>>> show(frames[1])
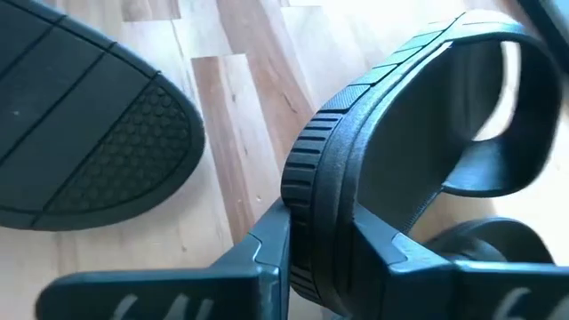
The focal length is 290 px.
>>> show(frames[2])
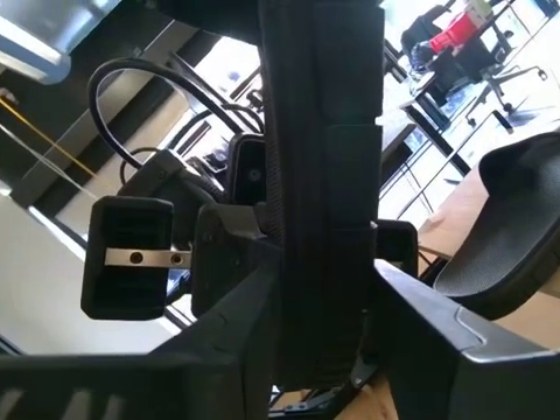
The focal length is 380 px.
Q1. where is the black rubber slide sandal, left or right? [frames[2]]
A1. Right.

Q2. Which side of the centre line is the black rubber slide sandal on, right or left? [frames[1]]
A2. Left.

